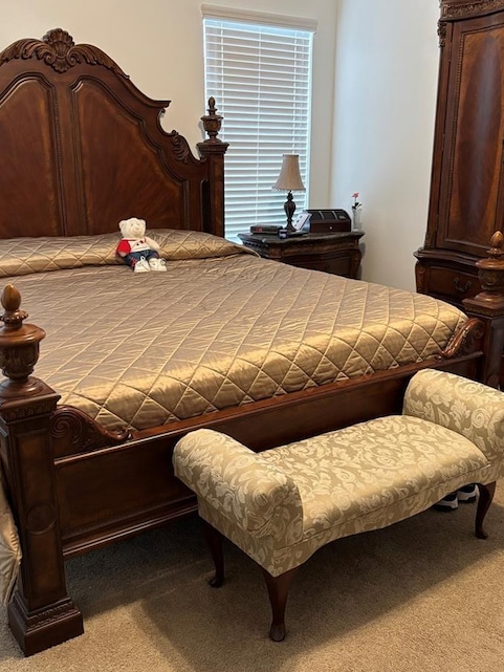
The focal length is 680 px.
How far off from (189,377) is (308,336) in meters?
0.49

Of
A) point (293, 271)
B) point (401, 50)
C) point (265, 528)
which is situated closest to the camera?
point (265, 528)

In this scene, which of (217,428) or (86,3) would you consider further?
(86,3)

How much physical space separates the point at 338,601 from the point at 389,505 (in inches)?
13.6

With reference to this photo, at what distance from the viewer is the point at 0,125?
139 inches

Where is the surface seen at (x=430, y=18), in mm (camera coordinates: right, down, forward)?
(1063, -1891, 4108)

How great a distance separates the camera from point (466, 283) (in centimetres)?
369

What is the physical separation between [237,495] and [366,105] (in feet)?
12.0

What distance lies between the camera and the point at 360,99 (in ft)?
15.4

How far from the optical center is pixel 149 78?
405 cm

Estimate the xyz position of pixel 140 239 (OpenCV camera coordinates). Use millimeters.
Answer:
(-573, -495, 3504)

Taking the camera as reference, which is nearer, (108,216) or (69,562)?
(69,562)

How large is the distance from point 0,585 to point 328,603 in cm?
94

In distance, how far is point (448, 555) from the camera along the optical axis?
227cm

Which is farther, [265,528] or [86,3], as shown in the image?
[86,3]

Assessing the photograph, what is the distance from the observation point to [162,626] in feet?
6.25

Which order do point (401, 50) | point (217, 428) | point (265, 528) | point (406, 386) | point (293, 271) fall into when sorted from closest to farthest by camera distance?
point (265, 528) → point (217, 428) → point (406, 386) → point (293, 271) → point (401, 50)

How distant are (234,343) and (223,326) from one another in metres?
0.17

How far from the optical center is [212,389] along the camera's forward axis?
2.05 meters

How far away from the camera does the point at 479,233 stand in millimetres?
3633

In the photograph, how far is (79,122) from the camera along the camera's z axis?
12.3 ft

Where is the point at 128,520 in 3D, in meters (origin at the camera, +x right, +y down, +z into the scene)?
(-0.36, 0.54, 1.96)

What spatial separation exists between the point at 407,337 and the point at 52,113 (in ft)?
7.62
